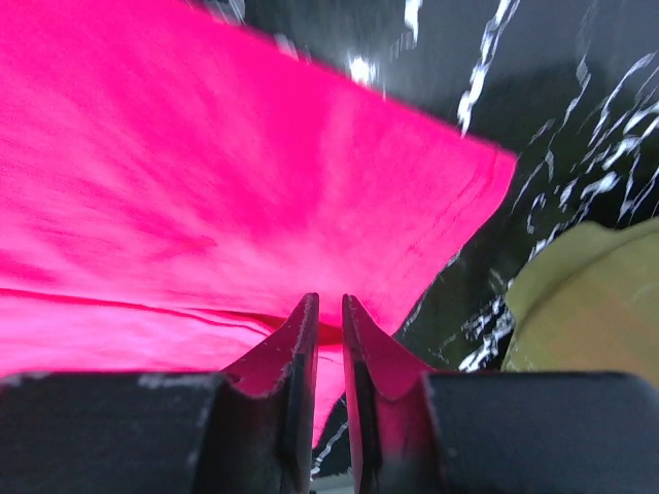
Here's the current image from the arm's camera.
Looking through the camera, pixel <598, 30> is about 15.9 centimeters away.
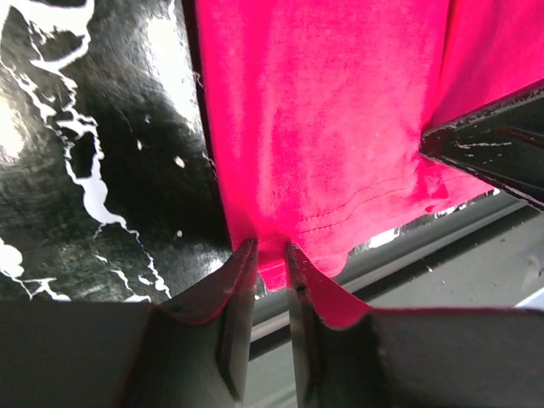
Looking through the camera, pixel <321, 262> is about 16.5 centimeters away.
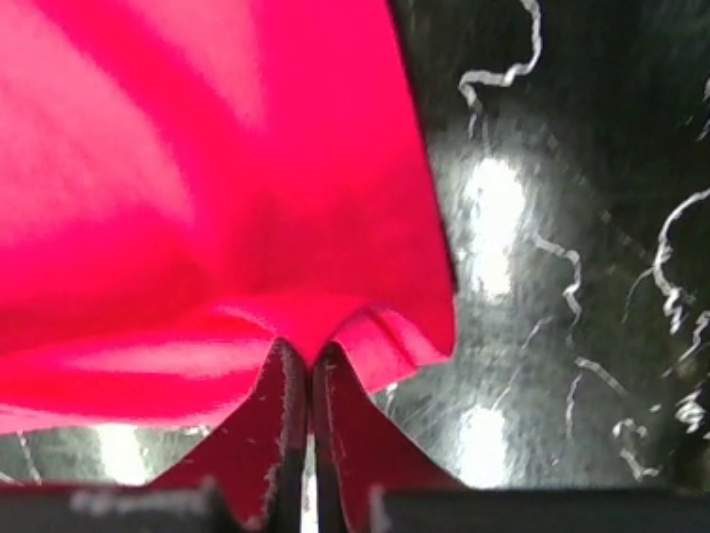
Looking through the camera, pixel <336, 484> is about 8.1 centimeters away.
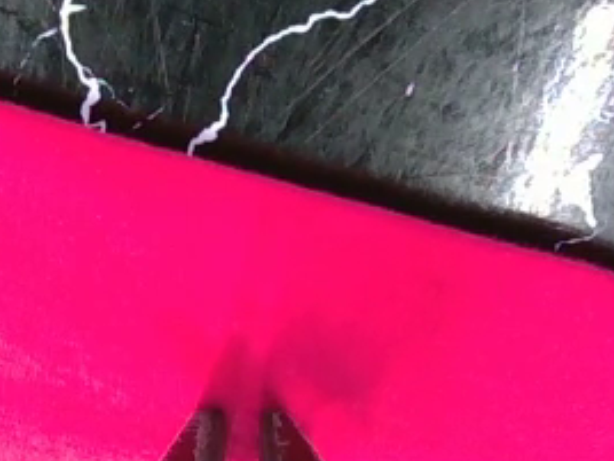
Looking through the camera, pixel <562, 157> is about 13.5 centimeters away.
